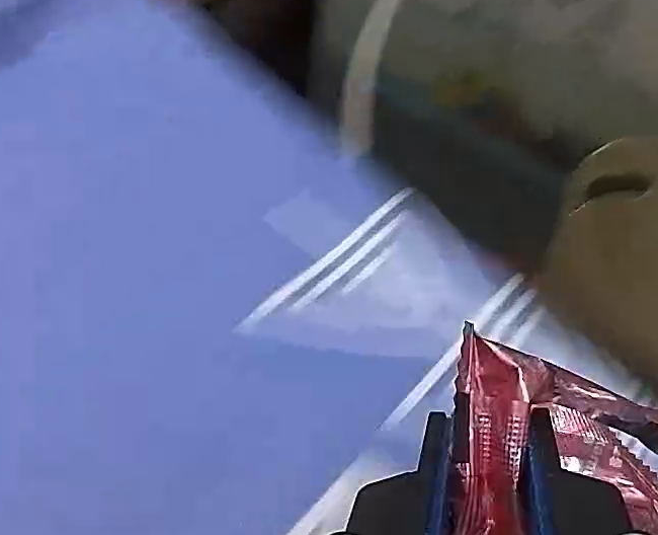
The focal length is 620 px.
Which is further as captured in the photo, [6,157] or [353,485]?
[6,157]

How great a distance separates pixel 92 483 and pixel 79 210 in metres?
0.12

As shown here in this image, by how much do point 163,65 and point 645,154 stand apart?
0.30 meters

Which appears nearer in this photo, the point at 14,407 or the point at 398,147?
the point at 14,407

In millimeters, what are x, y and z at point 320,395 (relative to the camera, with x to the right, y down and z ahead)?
(-4, 41, 200)

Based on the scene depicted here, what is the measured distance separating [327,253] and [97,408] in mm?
106

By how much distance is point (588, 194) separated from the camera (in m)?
0.36

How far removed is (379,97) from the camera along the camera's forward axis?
51.5 cm

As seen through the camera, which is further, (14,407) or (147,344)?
(147,344)

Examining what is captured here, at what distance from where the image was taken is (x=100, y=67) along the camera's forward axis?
12.11 inches

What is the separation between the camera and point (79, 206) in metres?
0.24

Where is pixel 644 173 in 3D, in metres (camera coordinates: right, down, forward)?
(0.208, -0.065, 0.375)

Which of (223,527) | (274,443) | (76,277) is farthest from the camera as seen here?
(76,277)

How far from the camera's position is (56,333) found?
20.2cm

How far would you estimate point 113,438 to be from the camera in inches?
7.07

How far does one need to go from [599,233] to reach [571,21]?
0.15 meters

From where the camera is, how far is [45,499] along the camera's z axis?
0.16 metres

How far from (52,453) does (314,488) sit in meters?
0.08

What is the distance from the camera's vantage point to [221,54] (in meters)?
0.33

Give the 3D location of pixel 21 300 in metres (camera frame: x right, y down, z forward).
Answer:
(-0.115, 0.011, 0.209)

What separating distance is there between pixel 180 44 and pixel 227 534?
26.3 cm

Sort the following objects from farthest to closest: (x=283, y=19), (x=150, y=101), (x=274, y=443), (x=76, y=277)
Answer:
1. (x=283, y=19)
2. (x=150, y=101)
3. (x=76, y=277)
4. (x=274, y=443)

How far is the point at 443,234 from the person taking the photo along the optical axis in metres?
0.26
